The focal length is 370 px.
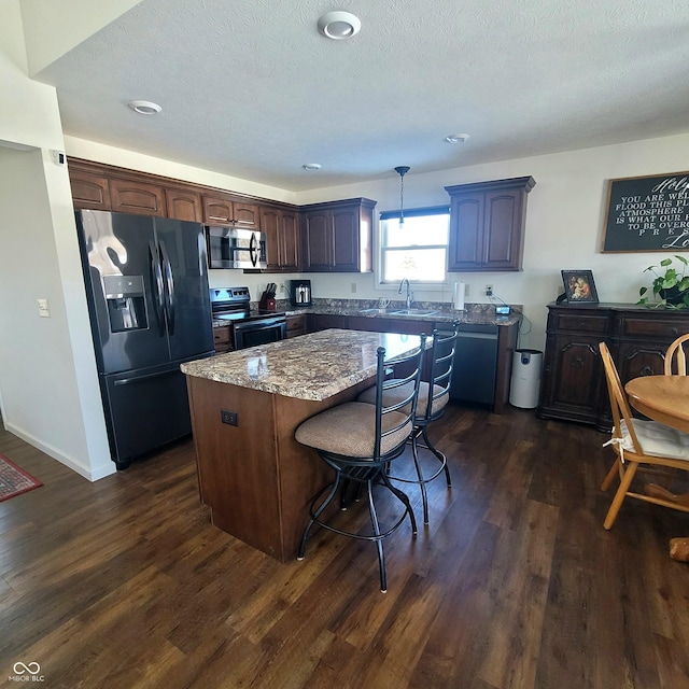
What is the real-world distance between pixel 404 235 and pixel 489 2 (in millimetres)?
3105

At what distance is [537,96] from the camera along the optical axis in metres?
2.32

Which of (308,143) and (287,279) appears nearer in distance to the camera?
(308,143)

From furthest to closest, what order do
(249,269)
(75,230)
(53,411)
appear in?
(249,269) > (53,411) > (75,230)

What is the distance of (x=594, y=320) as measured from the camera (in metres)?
3.13

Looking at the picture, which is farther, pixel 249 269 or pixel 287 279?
pixel 287 279

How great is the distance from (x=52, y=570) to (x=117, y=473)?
0.92m

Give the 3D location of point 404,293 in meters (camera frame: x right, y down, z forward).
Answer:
(0.75, -0.64, 4.64)

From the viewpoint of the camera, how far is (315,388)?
1447mm

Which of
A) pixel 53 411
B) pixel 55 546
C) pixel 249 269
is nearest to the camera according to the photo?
pixel 55 546

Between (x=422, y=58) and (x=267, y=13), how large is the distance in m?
0.80

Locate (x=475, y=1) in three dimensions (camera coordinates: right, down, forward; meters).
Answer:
(0.53, -1.38, 1.49)

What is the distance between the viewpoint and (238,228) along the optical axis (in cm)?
398

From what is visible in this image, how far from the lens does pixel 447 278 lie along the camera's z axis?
170 inches

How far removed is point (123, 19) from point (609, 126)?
3.27 m

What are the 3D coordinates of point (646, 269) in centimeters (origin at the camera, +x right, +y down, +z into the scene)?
(269, -67, 330)

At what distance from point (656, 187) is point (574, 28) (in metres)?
2.26

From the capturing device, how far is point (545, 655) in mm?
1340

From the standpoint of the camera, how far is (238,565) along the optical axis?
1781mm

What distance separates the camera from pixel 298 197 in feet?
17.2

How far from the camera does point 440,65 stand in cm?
194

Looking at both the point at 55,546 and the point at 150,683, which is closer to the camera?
the point at 150,683

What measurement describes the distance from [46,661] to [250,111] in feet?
9.76
